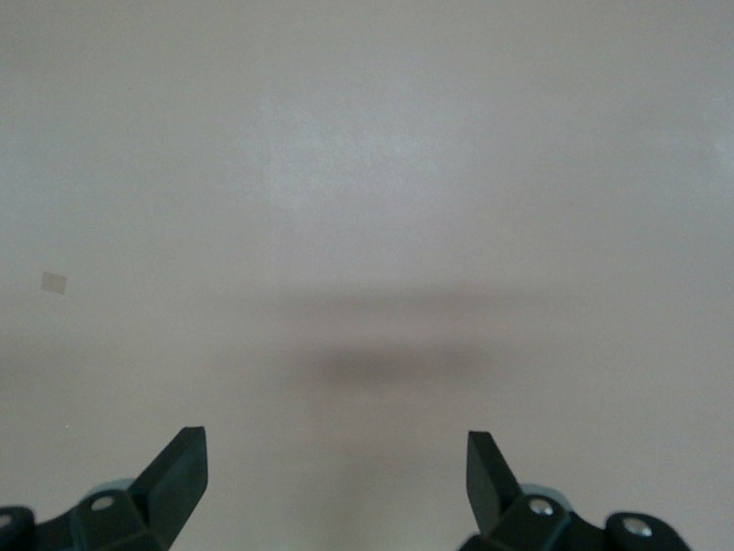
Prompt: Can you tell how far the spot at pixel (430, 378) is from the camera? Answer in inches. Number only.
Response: 22.6

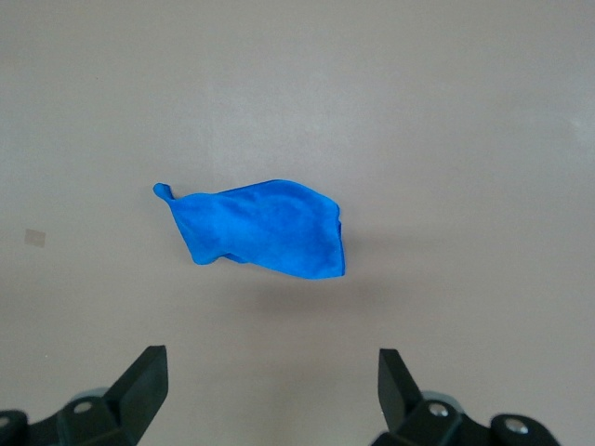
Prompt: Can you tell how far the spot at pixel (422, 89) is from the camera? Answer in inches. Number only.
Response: 21.0

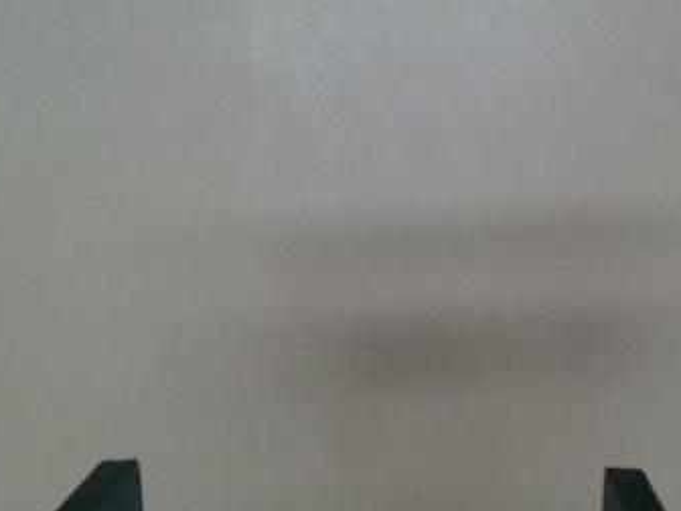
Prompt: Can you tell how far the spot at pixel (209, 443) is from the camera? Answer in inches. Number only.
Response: 24.0

